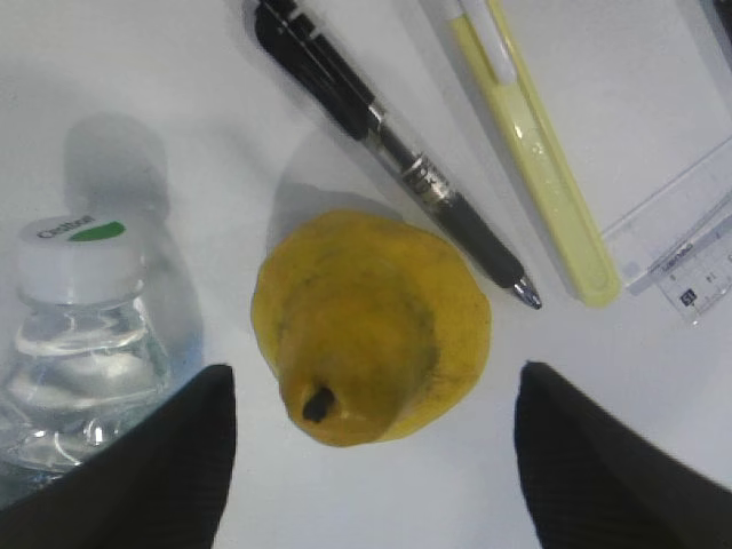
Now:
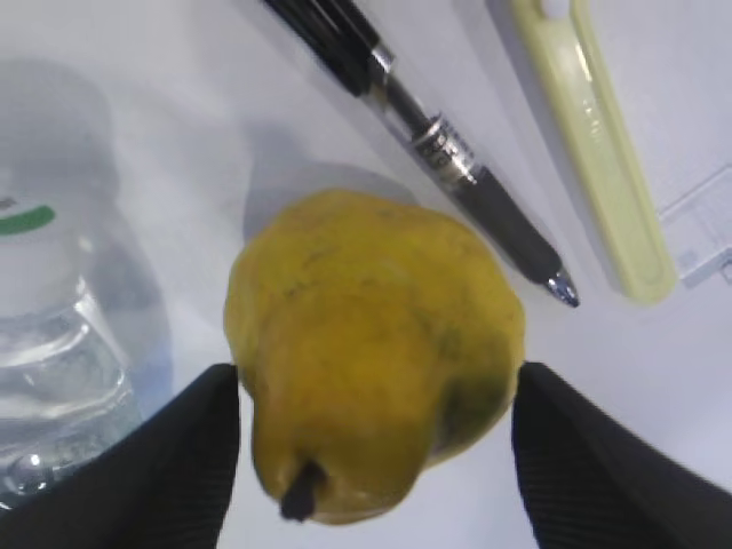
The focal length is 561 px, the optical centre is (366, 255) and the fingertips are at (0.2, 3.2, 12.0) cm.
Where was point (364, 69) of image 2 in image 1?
[363, 120]
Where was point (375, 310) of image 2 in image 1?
[371, 292]
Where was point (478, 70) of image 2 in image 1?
[451, 121]
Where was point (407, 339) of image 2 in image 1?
[395, 311]
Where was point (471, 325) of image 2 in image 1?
[445, 307]
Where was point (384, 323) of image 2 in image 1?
[378, 300]
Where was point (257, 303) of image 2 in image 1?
[281, 289]
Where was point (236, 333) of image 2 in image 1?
[263, 315]
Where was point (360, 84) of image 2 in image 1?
[360, 130]
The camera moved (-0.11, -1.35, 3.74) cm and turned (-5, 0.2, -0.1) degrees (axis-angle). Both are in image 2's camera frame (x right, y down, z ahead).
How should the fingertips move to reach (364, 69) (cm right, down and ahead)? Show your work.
Same point in image 1: (363, 120)
Lens distortion: small
With the camera's turn undone = (363, 120) rotated by (5, -0.2, 0.1) degrees = (361, 67)
Shift in x = 361 - 364 = -3 px, too small to triangulate
Depth ≈ 13.6 cm
Right of the camera = (x - centre x) · depth / focal length = (364 - 366) · 13.6 / 561 = 0.0 cm
Down from the camera = (y - centre y) · depth / focal length = (69 - 255) · 13.6 / 561 = -4.5 cm
Offset = (right, down, depth) - fingertips = (0.0, -4.5, 13.6) - (0.2, 3.2, 12.0) = (-0.2, -7.7, 1.6) cm
Would the fingertips close on that exact spot? no
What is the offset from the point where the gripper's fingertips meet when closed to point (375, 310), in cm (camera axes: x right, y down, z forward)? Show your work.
Same point in image 1: (371, 292)
Lens distortion: small
With the camera's turn undone = (371, 292) rotated by (5, -0.2, 0.1) degrees = (369, 243)
Shift in y = 243 - 310 = -67 px
Pixels from centre = 243 - 255 = -12 px
Depth = (focal length · move down - pixels from centre · move ahead) / shift = (561 · (-1.35) - (-12) · 3.74) / (-67) = (-757.35 - (-44.88)) / (-67) = -712.47 / (-67) = 10.6 cm
Right of the camera = (x - centre x) · depth / focal length = (375 - 366) · 10.6 / 561 = 0.2 cm
Down from the camera = (y - centre y) · depth / focal length = (310 - 255) · 10.6 / 561 = 1.0 cm
Offset = (right, down, depth) - fingertips = (0.2, 1.0, 10.6) - (0.2, 3.2, 12.0) = (0.0, -2.2, -1.4) cm
Would the fingertips close on that exact spot? no
